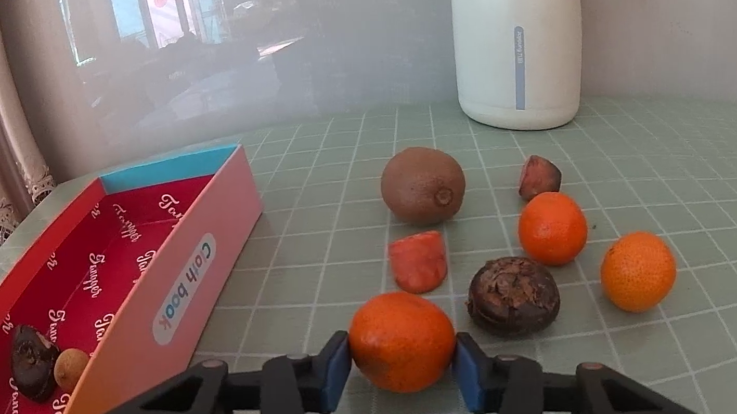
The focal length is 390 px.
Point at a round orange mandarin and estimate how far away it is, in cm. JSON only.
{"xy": [401, 341], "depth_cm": 11.6}
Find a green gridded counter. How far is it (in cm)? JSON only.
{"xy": [672, 167], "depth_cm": 26.7}
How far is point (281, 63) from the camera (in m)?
0.418
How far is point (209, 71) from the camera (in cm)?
42.0
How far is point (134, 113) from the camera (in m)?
0.449
